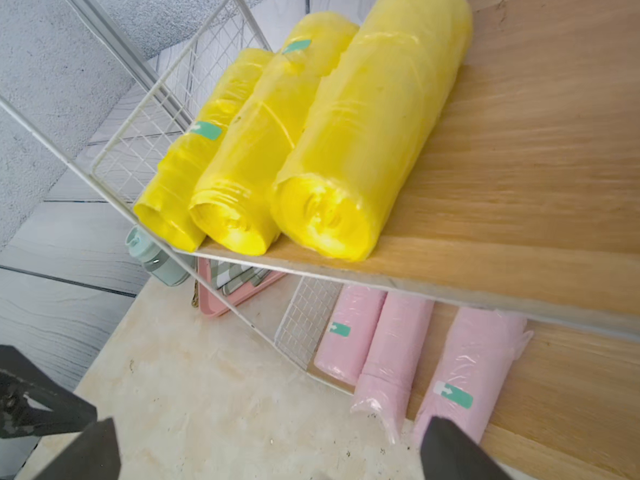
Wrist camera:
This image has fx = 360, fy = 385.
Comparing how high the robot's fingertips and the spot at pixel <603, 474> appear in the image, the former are higher.
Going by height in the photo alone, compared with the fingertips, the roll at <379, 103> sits higher.
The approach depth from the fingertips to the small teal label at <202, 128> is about 0.16 metres.
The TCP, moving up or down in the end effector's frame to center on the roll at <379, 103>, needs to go 0.06 metres up.
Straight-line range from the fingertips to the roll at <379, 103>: 0.11 metres.
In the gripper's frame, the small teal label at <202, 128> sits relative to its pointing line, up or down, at 0.03 metres up.
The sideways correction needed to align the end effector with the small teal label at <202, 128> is 0.05 metres to the left.
